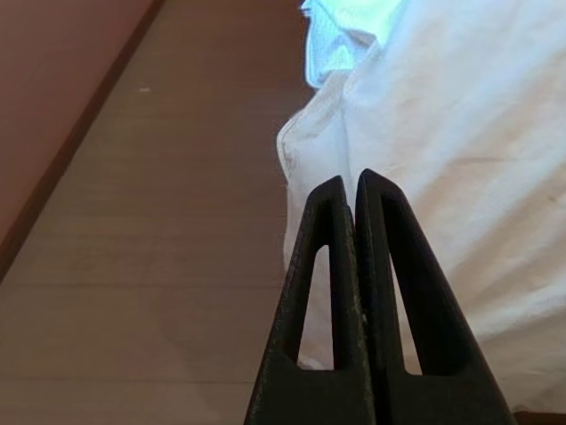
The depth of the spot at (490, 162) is 429 mm.
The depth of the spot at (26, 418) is 876 mm.
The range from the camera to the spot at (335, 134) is 467 mm.
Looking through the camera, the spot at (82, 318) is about 1024 mm away.
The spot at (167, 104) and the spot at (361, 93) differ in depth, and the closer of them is the spot at (361, 93).
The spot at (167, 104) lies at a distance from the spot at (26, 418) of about 932 mm.
